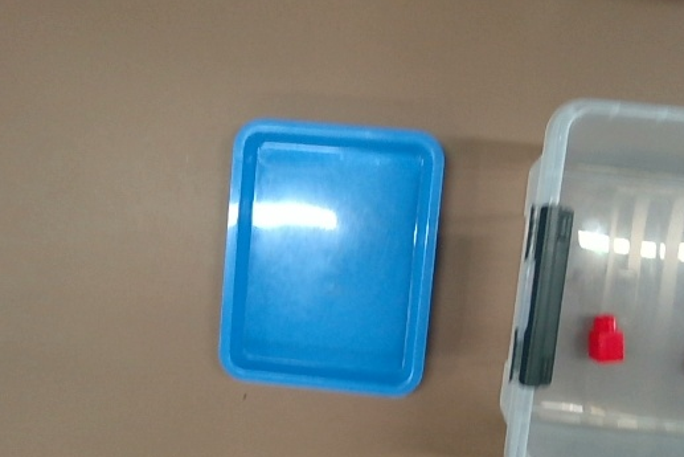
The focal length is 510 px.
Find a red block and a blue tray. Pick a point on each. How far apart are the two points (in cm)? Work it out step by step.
Red block: at (605, 335), depth: about 62.7 cm
Blue tray: at (335, 209), depth: about 66.7 cm
Difference across the image: about 37.0 cm
Depth difference = 66.7 - 62.7 = 4.0 cm
Distance = sqrt(difference across the image^2 + depth difference^2) = sqrt(37.0^2 + 4.0^2) = 37.2 cm
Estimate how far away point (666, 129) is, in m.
0.493
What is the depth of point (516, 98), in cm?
64.6
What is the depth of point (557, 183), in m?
0.490
